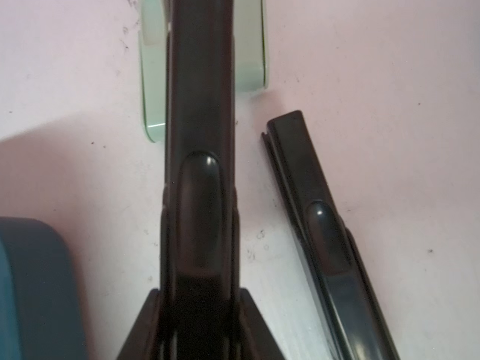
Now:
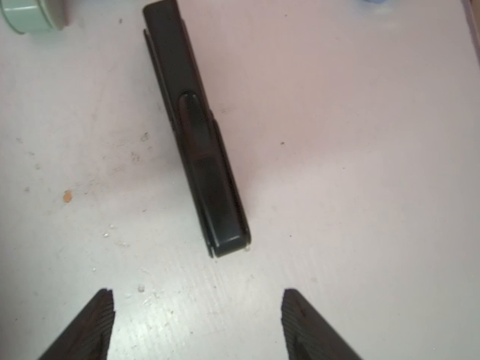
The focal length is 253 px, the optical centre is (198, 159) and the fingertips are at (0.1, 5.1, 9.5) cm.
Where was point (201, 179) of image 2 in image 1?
[338, 304]
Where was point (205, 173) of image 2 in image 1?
[343, 299]
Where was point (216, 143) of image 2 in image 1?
[353, 262]
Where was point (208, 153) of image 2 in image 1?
[344, 272]
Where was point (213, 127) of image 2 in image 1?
[348, 241]
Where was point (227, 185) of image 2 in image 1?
[370, 315]
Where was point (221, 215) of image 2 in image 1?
[366, 349]
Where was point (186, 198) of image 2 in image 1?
[307, 307]
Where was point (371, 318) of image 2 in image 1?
out of view
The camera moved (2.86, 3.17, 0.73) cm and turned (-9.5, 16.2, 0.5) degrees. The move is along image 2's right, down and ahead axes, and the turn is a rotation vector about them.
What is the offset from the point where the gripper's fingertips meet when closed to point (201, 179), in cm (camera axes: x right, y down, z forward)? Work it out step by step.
In image 1: (338, 304)
Lens distortion: small, but non-square pixels can throw off triangulation
Depth ≈ 14.1 cm
Right of the camera = (x − centre x) × depth ÷ focal length = (201 − 198) × 14.1 ÷ 253 = 0.2 cm
Down from the camera = (y − centre y) × depth ÷ focal length = (179 − 159) × 14.1 ÷ 253 = 1.1 cm
From the fingertips = (right, down, depth) − fingertips = (0.2, 1.1, 14.1) − (0.1, 5.1, 9.5) = (0.1, -4.0, 4.6) cm
Between the fingers? no
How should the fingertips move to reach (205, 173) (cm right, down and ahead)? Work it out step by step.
In image 1: (343, 299)
Lens distortion: small, but non-square pixels can throw off triangulation
Depth ≈ 14.1 cm
Right of the camera = (x − centre x) × depth ÷ focal length = (205 − 198) × 14.1 ÷ 253 = 0.4 cm
Down from the camera = (y − centre y) × depth ÷ focal length = (173 − 159) × 14.1 ÷ 253 = 0.8 cm
From the fingertips = (right, down, depth) − fingertips = (0.4, 0.8, 14.1) − (0.1, 5.1, 9.5) = (0.3, -4.3, 4.6) cm
Between the fingers? no
